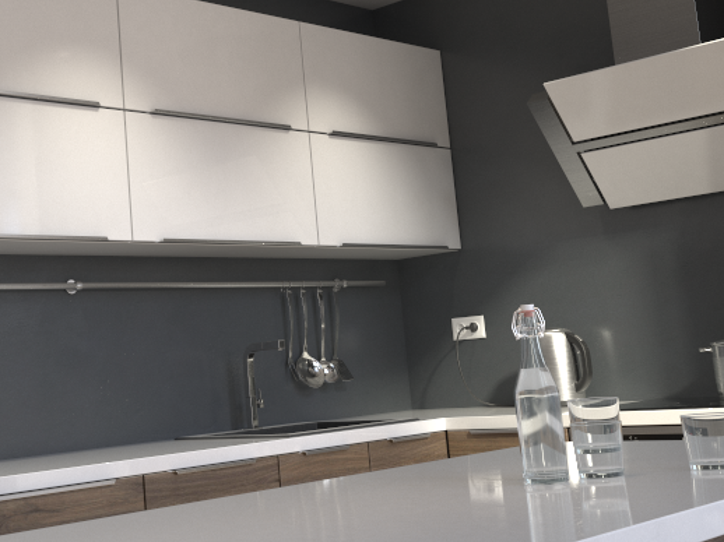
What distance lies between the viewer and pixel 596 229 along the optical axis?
4.51 meters

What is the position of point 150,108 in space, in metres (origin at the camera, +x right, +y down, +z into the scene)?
(-0.64, -0.49, 3.72)

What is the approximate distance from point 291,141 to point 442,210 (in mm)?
849

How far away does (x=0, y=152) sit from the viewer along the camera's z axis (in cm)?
328

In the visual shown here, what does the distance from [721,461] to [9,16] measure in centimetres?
228

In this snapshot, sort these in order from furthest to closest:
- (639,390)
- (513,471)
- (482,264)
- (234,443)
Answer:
(482,264)
(639,390)
(234,443)
(513,471)

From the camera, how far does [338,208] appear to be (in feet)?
14.3

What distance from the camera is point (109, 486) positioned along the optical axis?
122 inches

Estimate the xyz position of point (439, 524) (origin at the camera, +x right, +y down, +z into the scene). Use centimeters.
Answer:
(9, 30, 154)

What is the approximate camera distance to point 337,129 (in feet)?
14.4

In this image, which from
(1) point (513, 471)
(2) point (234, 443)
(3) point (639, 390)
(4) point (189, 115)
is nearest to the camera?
(1) point (513, 471)

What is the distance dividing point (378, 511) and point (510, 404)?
3.09 metres

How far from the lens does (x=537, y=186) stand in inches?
183

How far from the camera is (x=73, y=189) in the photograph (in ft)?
11.3

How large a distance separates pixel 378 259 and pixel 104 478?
82.3 inches

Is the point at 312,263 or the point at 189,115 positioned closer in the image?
the point at 189,115

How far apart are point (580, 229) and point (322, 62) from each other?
1103 millimetres

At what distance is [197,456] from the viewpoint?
334 centimetres

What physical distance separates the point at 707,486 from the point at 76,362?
2.44 meters

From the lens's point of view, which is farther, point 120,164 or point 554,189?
point 554,189

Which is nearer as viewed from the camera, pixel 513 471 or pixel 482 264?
pixel 513 471

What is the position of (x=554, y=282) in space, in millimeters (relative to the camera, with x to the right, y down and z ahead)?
(691, 39, 4621)

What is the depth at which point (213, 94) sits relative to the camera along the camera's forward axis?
155 inches
